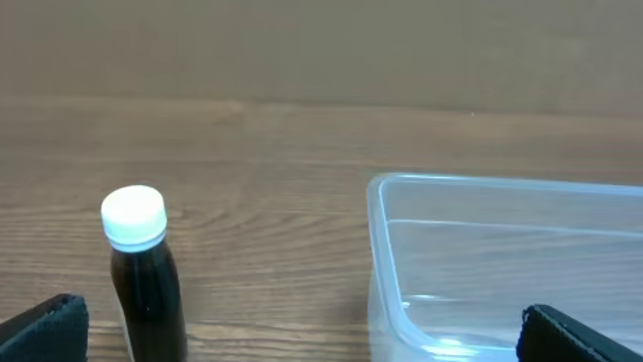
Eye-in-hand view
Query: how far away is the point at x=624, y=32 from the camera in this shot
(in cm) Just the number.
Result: 59.9
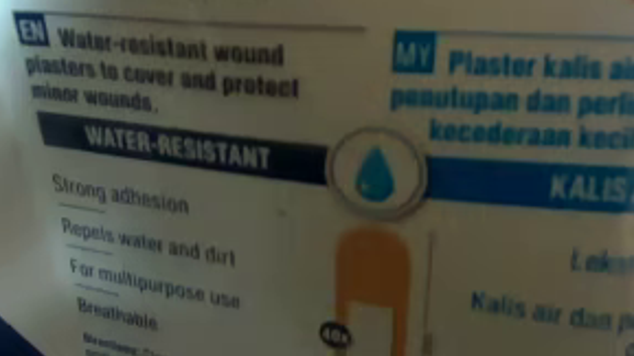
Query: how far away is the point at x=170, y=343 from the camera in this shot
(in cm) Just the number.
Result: 7.1
